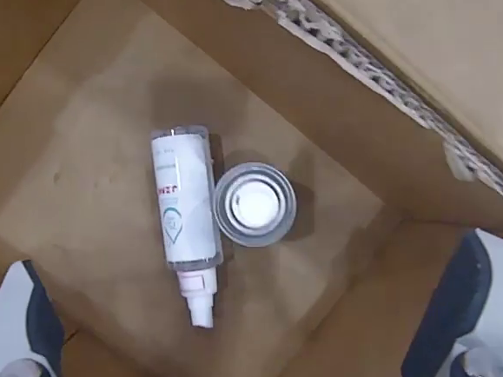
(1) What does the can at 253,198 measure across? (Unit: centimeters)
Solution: I'd estimate 4.2 centimeters.
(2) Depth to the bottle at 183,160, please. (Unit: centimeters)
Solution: I'd estimate 27.5 centimeters.
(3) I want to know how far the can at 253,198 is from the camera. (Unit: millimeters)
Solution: 211 millimeters from the camera.
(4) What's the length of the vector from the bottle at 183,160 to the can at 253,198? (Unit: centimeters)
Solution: My estimate is 8.4 centimeters.
